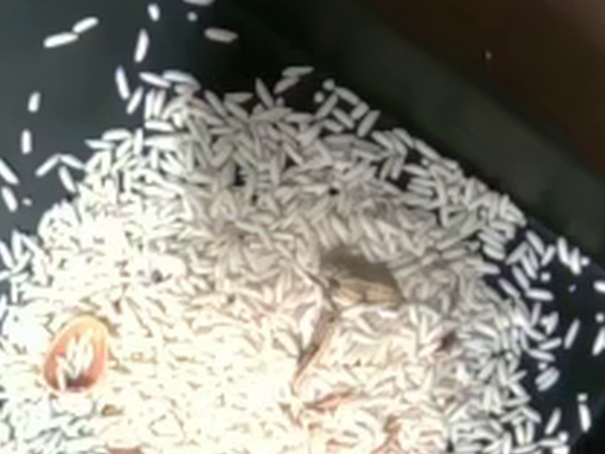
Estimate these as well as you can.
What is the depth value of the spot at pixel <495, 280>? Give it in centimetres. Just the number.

22.7

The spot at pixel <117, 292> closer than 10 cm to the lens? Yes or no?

No

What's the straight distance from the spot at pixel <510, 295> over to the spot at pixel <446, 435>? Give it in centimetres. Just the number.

3.7

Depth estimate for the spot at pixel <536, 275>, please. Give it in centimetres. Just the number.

22.9

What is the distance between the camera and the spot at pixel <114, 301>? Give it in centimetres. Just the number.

21.2

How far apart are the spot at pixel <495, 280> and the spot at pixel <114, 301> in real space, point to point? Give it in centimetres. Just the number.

8.9

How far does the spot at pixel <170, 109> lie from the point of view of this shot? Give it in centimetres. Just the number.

21.1

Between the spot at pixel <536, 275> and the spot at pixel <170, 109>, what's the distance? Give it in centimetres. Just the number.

9.4

